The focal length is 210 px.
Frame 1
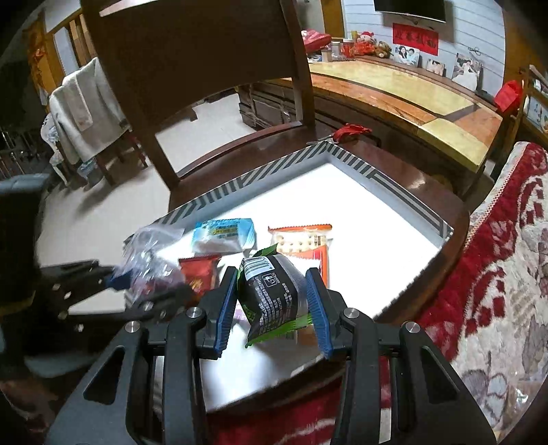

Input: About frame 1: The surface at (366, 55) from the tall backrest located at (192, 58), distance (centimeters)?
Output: 205.6
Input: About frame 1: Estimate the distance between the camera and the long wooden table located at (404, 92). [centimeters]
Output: 49.7
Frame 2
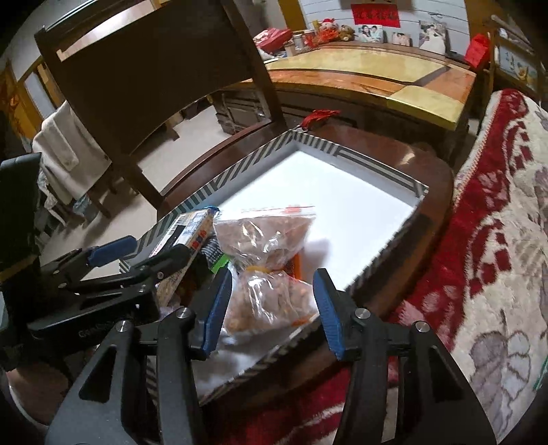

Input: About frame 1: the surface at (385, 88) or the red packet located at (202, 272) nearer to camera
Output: red packet located at (202, 272)
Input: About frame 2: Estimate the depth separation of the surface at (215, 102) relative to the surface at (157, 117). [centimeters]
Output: 90.0
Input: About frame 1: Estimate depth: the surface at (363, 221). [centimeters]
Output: 23.1
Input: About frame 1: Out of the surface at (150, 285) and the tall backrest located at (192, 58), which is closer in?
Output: surface at (150, 285)
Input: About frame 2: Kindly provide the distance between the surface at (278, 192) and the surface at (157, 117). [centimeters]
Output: 26.0
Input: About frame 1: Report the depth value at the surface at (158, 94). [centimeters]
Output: 25.4
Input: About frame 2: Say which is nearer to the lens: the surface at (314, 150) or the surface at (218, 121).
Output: surface at (314, 150)
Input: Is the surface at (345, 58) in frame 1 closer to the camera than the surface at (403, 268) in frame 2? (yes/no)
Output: No.
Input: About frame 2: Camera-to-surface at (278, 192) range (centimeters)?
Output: 27.1
